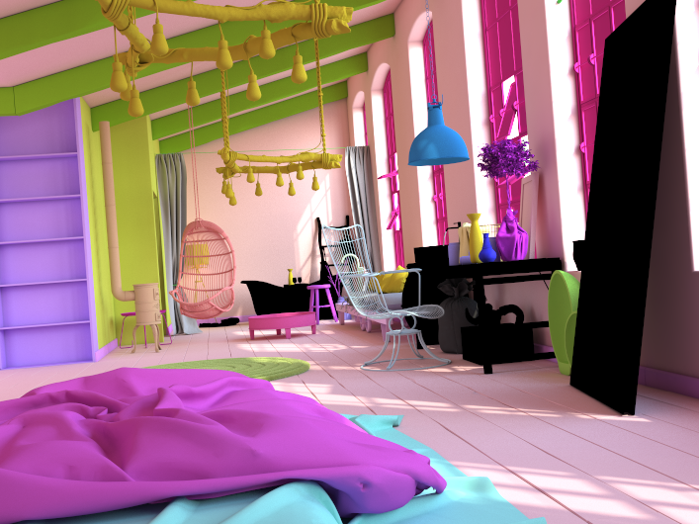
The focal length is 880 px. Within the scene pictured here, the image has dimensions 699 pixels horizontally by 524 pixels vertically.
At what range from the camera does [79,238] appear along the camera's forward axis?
9.75 metres

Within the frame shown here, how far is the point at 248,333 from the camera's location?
12.4 metres

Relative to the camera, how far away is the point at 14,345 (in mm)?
9786

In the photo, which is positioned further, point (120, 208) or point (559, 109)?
point (120, 208)

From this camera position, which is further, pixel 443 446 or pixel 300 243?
pixel 300 243

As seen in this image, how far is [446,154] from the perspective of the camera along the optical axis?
725 cm

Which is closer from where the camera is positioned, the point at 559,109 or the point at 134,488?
the point at 134,488

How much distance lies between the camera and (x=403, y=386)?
6150 mm

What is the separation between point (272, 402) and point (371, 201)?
35.2 feet

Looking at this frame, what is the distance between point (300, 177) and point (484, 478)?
791 centimetres

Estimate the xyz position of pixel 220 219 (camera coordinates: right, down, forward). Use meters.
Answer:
(-2.26, -0.74, 15.33)

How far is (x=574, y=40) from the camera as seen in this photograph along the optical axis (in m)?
6.60

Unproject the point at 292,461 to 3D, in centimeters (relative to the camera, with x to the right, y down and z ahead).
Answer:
(-17, 60, 262)

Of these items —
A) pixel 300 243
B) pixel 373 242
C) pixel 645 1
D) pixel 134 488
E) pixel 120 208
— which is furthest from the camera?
pixel 300 243

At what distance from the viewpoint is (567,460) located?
367cm

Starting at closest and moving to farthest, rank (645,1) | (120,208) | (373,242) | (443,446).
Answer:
(443,446) < (645,1) < (120,208) < (373,242)

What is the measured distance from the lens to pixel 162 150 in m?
15.0

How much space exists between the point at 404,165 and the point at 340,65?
108 inches

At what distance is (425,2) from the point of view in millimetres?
9932

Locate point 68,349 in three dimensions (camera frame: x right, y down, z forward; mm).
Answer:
(-3188, 993, 9881)

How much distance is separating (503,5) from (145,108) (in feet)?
16.3

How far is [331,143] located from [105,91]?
19.3 ft

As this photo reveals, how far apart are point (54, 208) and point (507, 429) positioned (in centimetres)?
702
